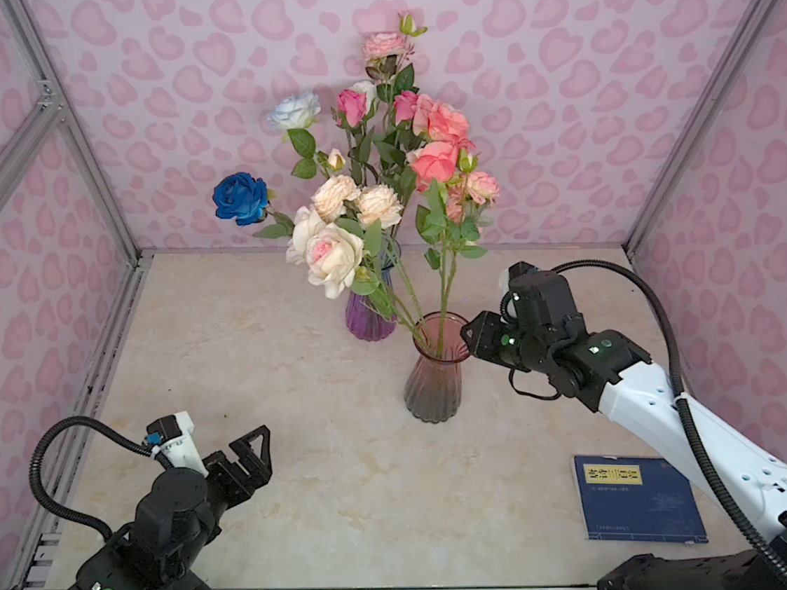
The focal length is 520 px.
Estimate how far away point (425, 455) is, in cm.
91.5
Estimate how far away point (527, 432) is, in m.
0.946
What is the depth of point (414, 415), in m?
0.946
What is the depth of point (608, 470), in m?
0.875
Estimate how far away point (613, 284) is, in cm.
116.7
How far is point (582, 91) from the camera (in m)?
0.980
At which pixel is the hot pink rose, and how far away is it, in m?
(404, 104), 0.828 m
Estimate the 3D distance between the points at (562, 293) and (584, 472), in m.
0.430
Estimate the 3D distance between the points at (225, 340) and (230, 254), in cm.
25.0
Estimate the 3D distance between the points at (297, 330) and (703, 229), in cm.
83.3
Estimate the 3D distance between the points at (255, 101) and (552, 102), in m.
0.563
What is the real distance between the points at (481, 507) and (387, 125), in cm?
65.3
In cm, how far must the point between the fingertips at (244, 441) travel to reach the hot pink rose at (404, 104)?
56.8
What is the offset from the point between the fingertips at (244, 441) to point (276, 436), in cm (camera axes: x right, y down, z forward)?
1.8, 4.6, 19.1
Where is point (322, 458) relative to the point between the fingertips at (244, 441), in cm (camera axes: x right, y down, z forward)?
10.2, 7.5, 15.7
